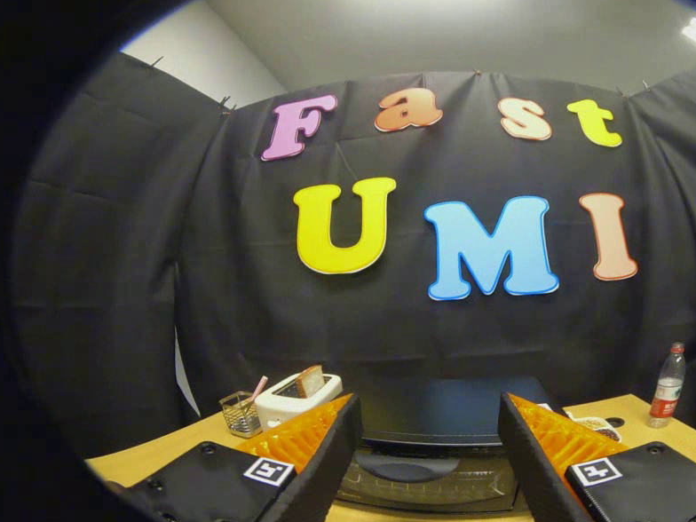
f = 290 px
If I'm looking through this camera, how far away is the handle at (403, 468)?
21.0 cm
Find the depth of the spot at (369, 162).
87.6 cm
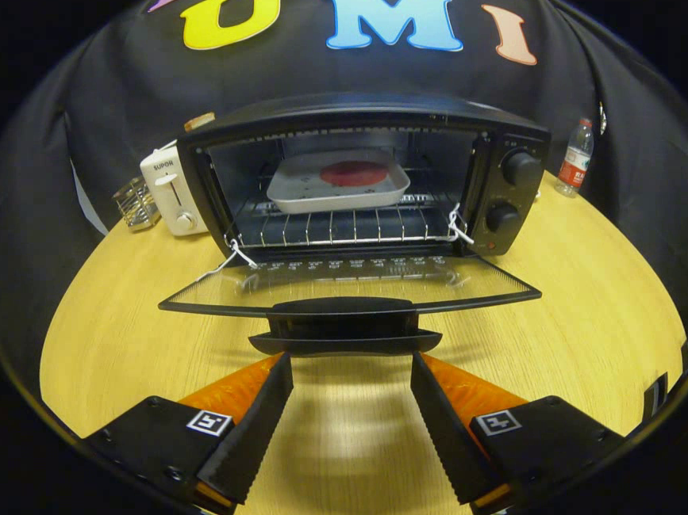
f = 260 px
If I'm looking through this camera, how far away is the spot at (207, 161)?
17.3 cm
Find the depth of the spot at (537, 127).
14.1 cm
